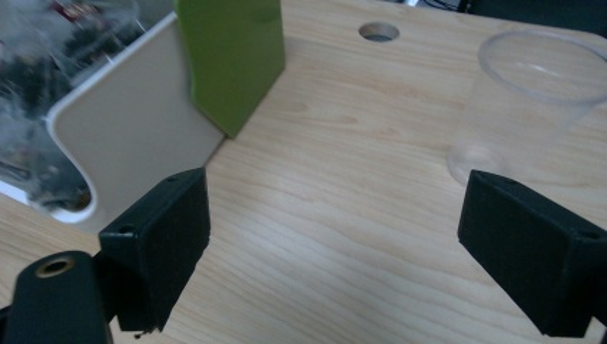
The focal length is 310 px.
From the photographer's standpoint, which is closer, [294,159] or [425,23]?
[294,159]

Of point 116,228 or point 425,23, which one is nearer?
point 116,228

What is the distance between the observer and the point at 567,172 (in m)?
0.241

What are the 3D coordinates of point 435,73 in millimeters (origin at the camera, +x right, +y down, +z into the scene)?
(140, -103, 327)

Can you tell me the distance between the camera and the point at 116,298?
0.064 meters

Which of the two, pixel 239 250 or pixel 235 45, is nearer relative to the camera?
pixel 239 250

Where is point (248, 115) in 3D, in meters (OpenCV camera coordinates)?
(-0.050, -0.052, 0.286)

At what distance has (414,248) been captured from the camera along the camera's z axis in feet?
0.681

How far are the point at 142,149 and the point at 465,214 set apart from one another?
0.568ft

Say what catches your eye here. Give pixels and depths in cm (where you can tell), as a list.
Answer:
- clear plastic cup (526, 101)
- tray (136, 135): 17.7 cm
- lid (232, 49): 23.4 cm

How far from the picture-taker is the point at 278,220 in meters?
0.224

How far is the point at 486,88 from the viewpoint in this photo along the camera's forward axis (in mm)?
184

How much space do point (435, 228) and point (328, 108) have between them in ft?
0.481

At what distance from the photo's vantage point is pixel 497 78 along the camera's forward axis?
172mm

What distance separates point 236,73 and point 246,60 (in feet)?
0.058

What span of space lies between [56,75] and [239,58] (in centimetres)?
11.9

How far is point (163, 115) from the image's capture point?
193mm

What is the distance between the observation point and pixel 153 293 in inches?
2.58
